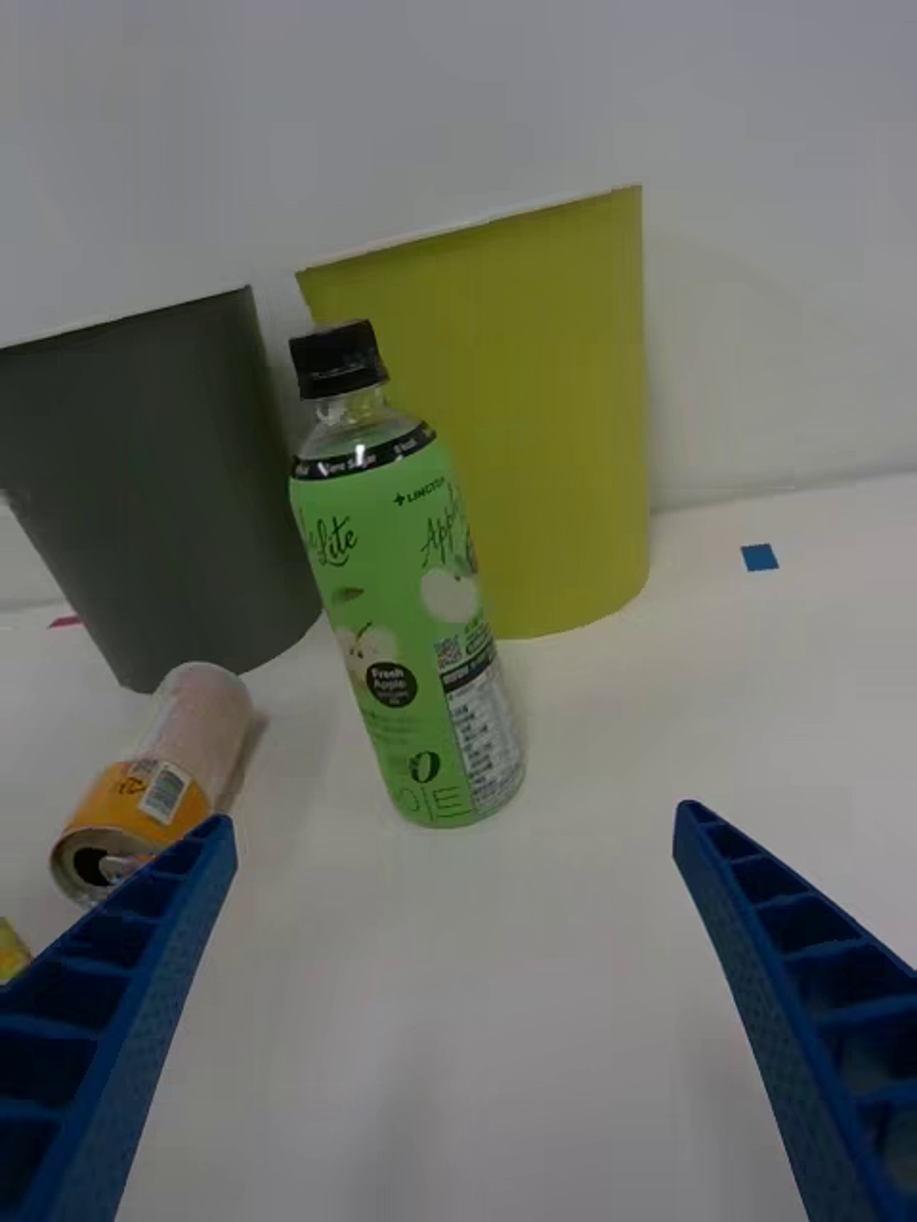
1. In the real world, how long is the green bottle at pixel (400, 610), in mm?
207
2. Give me the width of the green bottle at pixel (400, 610), please. I need it in mm.
59
3. dist the light green bin at pixel (501, 413) to the green bottle at pixel (400, 610), in mm?
153
4. For this image, determine the depth of the green bottle at pixel (400, 610). I need it in mm.
273
